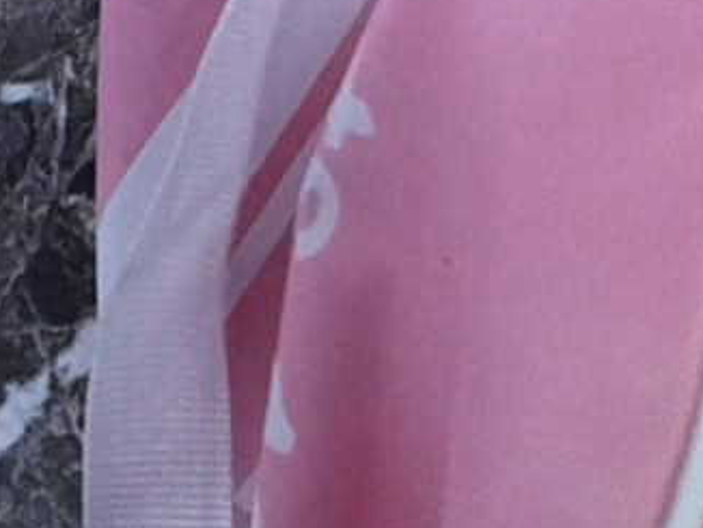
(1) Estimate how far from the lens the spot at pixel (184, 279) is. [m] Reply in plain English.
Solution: The spot at pixel (184, 279) has a depth from the camera of 0.108 meters.
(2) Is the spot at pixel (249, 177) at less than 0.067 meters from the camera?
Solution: no
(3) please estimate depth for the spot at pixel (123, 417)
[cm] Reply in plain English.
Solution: The distance from the camera to the spot at pixel (123, 417) is 11.1 centimeters.
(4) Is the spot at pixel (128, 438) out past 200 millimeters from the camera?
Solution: no
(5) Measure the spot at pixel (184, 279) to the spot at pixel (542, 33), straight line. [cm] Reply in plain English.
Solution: The real-world distance between the spot at pixel (184, 279) and the spot at pixel (542, 33) is approximately 6.1 centimeters.
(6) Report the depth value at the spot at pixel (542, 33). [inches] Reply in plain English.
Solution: Seen from the camera, the spot at pixel (542, 33) lies at a depth of 3.4 inches.
